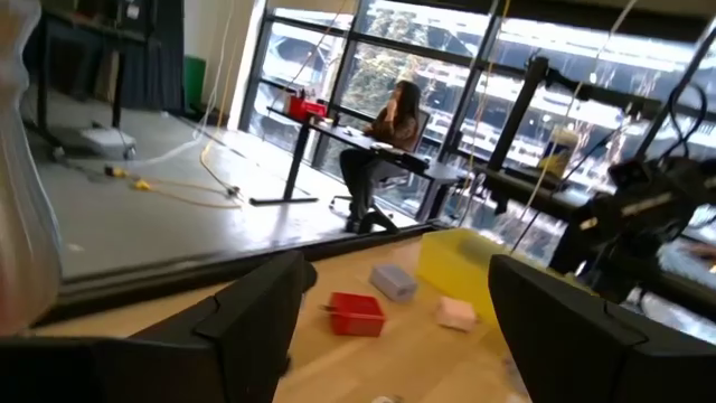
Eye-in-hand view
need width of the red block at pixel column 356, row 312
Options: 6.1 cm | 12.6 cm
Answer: 6.1 cm
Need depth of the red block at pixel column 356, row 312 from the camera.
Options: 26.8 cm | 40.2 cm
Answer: 40.2 cm
